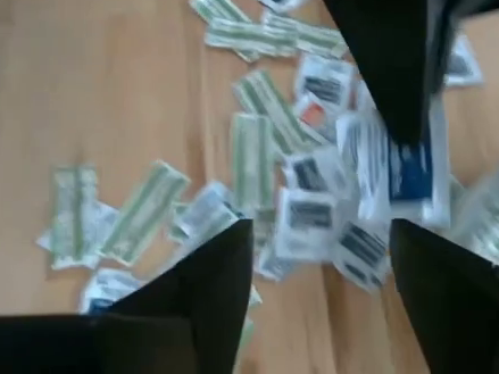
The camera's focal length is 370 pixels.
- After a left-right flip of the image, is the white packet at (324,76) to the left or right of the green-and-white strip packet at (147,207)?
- left
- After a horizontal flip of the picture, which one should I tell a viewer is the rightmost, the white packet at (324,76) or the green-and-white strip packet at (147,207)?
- the green-and-white strip packet
